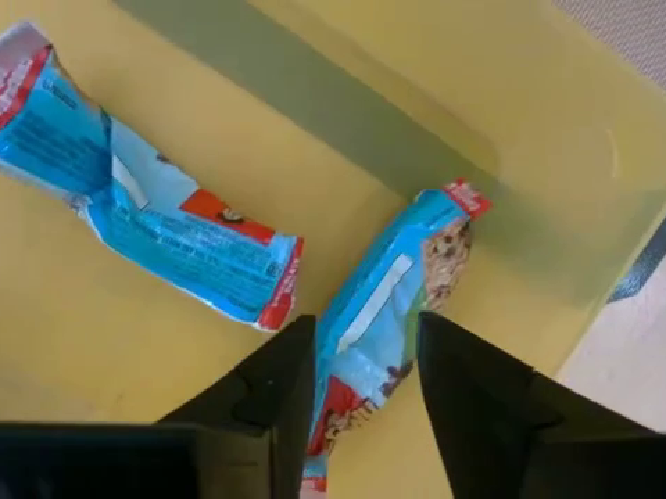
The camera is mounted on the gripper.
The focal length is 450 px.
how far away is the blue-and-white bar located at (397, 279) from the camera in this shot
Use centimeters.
15.5 centimeters
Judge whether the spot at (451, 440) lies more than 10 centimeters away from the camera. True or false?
false
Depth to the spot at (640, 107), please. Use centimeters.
18.5 centimeters
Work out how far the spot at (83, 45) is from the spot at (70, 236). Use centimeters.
6.5 centimeters
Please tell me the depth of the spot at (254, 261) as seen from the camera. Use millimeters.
144 millimeters
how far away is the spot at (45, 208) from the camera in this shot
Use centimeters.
15.2 centimeters
